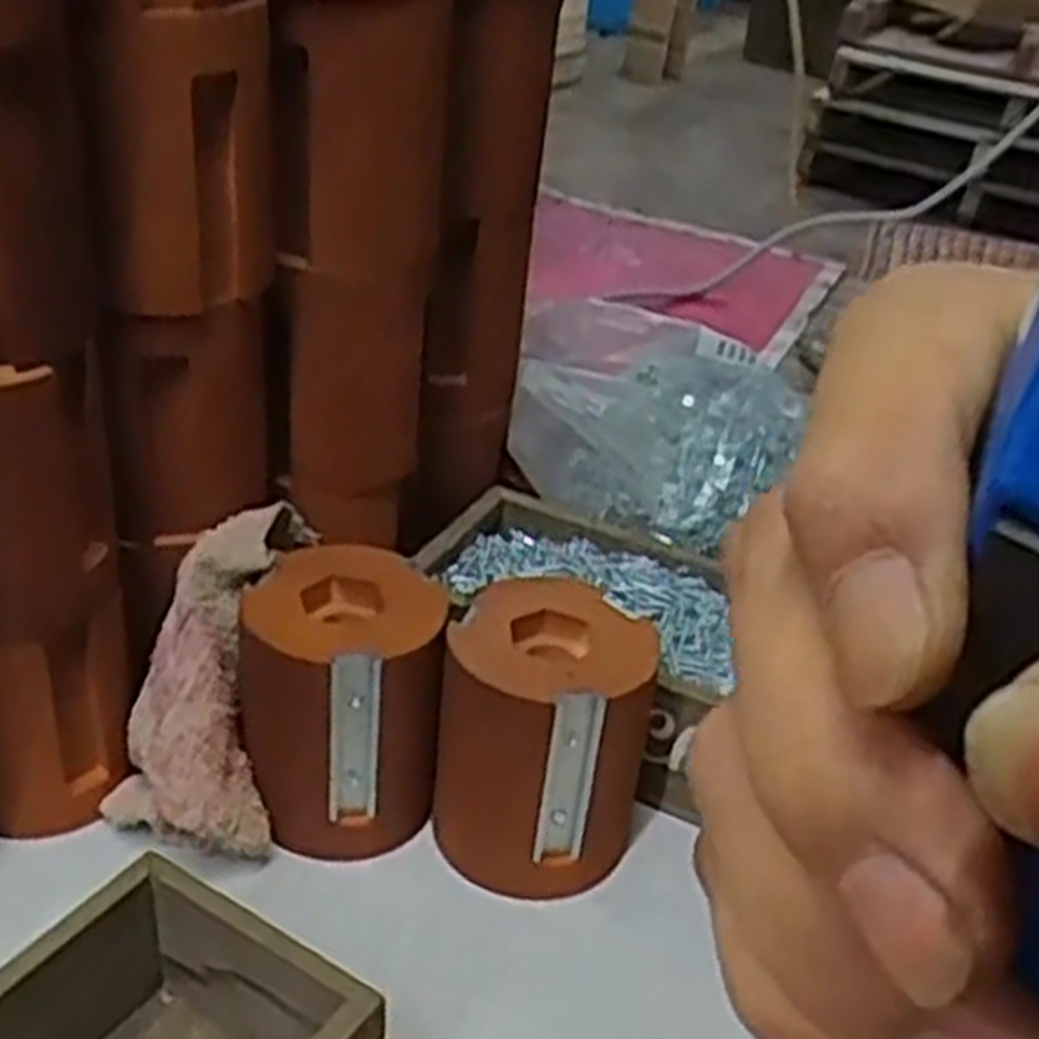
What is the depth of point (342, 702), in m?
0.477
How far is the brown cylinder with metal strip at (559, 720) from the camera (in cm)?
50.2
